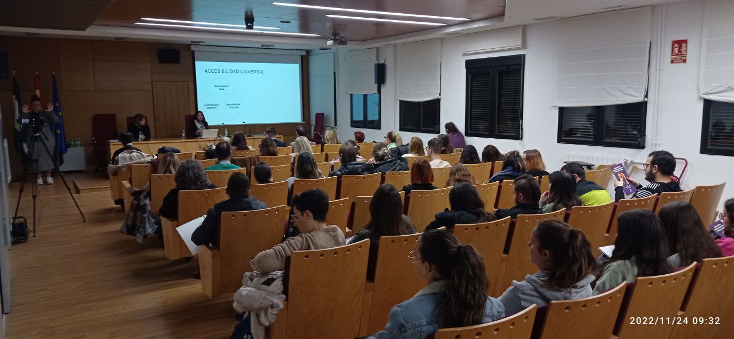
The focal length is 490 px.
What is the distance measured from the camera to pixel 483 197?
4.58 meters

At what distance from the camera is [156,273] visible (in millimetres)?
4703

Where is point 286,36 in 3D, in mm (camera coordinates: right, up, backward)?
(-1863, 3063, -11297)

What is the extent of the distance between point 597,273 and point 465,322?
107 cm

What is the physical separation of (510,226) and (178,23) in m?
7.80

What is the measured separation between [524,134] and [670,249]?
6444 mm

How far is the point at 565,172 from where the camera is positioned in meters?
3.85

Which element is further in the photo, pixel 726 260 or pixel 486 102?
pixel 486 102

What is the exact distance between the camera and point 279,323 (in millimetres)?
2594

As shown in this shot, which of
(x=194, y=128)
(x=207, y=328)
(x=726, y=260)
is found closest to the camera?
(x=726, y=260)

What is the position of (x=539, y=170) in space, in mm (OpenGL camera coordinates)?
(1911, -13, -5418)

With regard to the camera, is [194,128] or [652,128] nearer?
[652,128]

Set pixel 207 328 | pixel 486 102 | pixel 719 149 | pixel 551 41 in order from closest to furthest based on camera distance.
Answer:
pixel 207 328
pixel 719 149
pixel 551 41
pixel 486 102

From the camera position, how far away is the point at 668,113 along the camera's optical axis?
6.68 metres

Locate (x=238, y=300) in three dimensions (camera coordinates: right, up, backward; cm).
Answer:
(-68, -70, -260)

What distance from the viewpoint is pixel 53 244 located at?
571 cm

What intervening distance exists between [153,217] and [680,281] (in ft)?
15.5

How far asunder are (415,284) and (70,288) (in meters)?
3.18

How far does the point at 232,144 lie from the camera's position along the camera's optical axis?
907cm

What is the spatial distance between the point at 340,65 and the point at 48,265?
10.1 meters

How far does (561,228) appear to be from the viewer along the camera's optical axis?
6.76 ft

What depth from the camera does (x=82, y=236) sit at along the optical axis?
602 cm

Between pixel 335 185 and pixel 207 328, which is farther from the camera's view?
pixel 335 185
